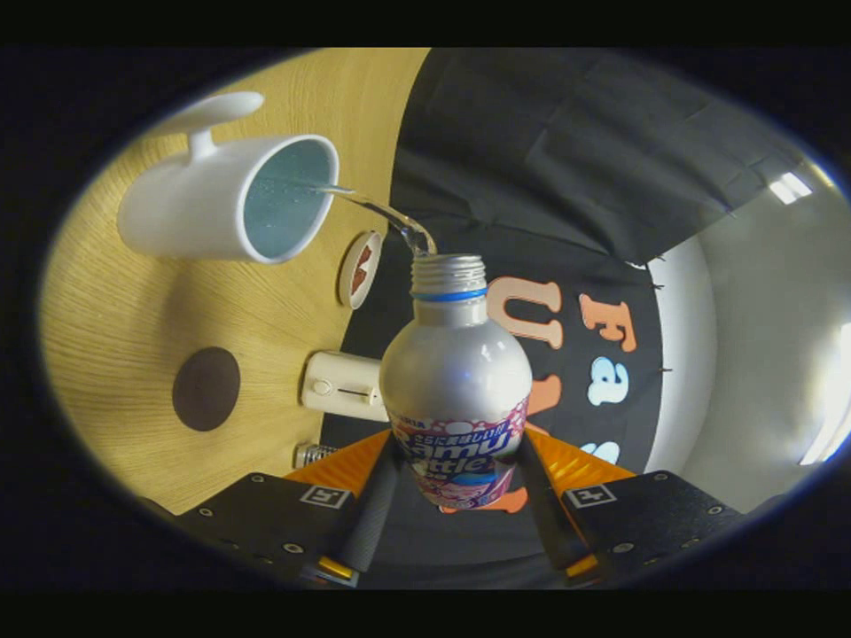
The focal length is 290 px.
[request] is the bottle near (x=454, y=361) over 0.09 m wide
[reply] no
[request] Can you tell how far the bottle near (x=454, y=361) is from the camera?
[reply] 0.100 m
